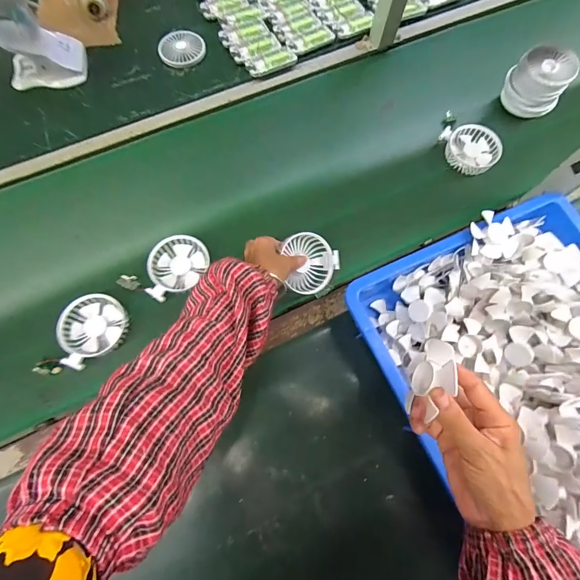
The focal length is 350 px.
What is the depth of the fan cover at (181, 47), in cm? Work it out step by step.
Edge pixels: (157, 49), (206, 49)
Physical span ≈ 9.5 cm
Span in the image = 206 - 157 = 49 px
Depth = focal length · physical span / span in the image = 350 · 9.5 / 49 = 67.9 cm
